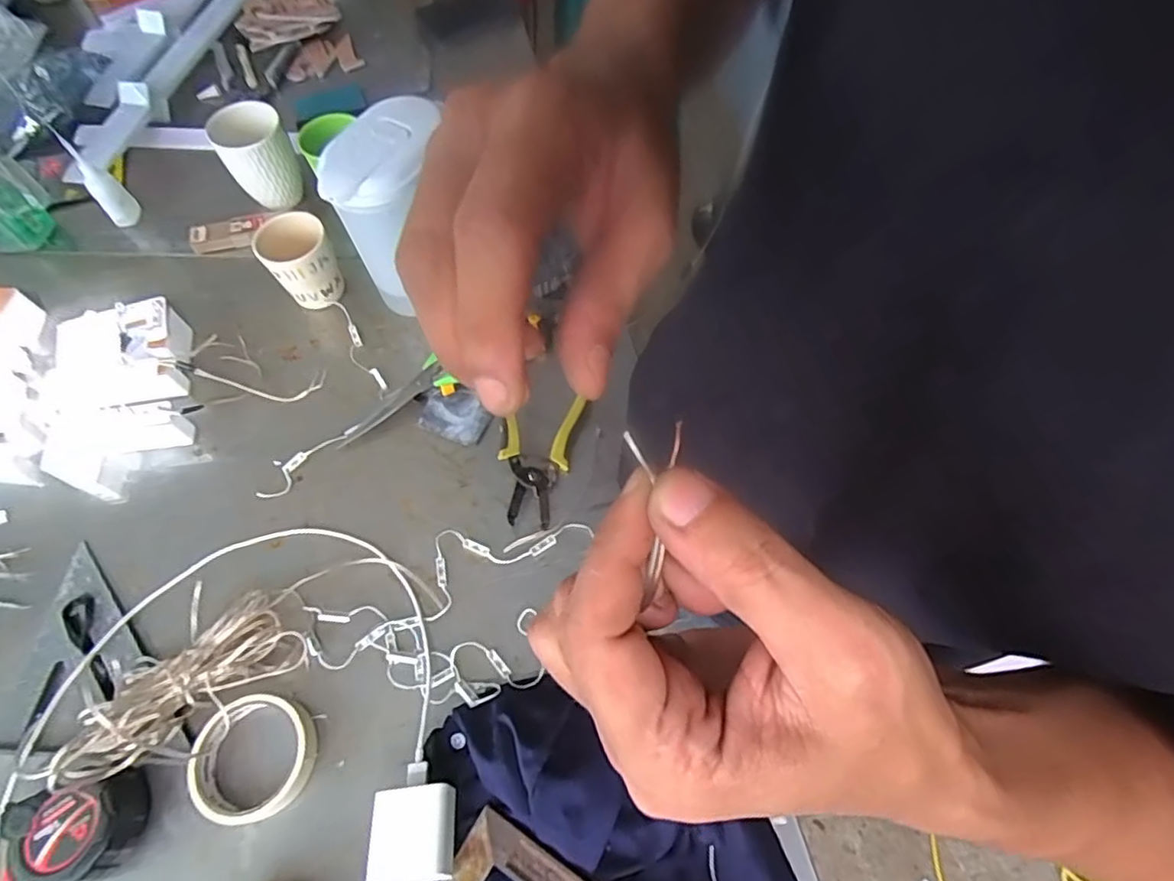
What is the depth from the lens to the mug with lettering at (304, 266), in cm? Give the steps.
Opposite edges: (267, 219), (340, 300)
Physical size parallel to the image plane ≈ 11.9 cm
Apparent size = √((340 − 267)² + (300 − 219)²) = 109 px
Focal length ≈ 610 px
Depth = focal length × physical size ÷ apparent size = 610 × 11.9 ÷ 109 = 66.6 cm
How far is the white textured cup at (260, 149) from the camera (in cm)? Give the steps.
Opposite edges: (232, 103), (287, 210)
Physical size parallel to the image plane ≈ 14.0 cm
Apparent size = √((287 − 232)² + (210 − 103)²) = 120 px
Depth = focal length × physical size ÷ apparent size = 610 × 14.0 ÷ 120 = 71.2 cm
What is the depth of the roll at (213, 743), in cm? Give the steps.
Opposite edges: (251, 693), (251, 824)
Physical size parallel to the image plane ≈ 10.3 cm
Apparent size = 824 − 693 = 131 px
Depth = focal length × physical size ÷ apparent size = 610 × 10.3 ÷ 131 = 48.0 cm
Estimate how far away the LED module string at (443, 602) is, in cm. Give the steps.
Opposite edges: (314, 657), (590, 529)
Physical size parallel to the image plane ≈ 26.6 cm
Apparent size = √((590 − 314)² + (657 − 529)²) = 304 px
Depth = focal length × physical size ÷ apparent size = 610 × 26.6 ÷ 304 = 53.4 cm
